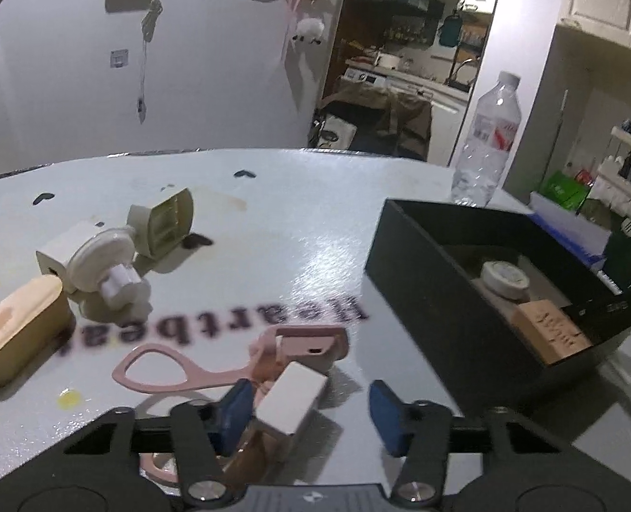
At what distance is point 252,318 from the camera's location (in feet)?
0.75

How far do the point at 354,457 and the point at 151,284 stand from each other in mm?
181

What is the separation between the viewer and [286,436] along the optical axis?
0.438ft

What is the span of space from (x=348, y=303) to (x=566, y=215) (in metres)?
0.30

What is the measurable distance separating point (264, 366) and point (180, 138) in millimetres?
1062

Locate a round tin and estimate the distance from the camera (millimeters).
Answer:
(505, 279), 307 millimeters

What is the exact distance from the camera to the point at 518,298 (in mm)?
307

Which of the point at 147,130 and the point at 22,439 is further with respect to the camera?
the point at 147,130

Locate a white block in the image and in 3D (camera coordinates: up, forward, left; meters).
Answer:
(291, 397), at (-0.063, 0.149, 0.010)

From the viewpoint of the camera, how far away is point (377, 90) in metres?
1.11

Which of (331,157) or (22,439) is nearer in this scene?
(22,439)

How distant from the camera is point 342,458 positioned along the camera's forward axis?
0.16 metres

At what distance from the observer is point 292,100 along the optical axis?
3.674ft

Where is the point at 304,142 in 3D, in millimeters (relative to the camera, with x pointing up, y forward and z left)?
(410, 1228, 37)

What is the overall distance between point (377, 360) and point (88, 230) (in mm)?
232

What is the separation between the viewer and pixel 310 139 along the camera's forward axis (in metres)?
1.22

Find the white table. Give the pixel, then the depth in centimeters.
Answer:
(289,224), 34.7 centimeters

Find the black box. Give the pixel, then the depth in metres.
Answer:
[469,310], 0.187 metres

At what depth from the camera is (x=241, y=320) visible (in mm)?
226

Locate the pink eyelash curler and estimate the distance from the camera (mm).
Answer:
(217,371), 188 mm

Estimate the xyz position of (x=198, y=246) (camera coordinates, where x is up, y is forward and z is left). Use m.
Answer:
(0.009, 0.289, 0.098)

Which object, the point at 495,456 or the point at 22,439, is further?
the point at 22,439

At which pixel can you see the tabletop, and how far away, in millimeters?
(312, 224), 356 millimeters
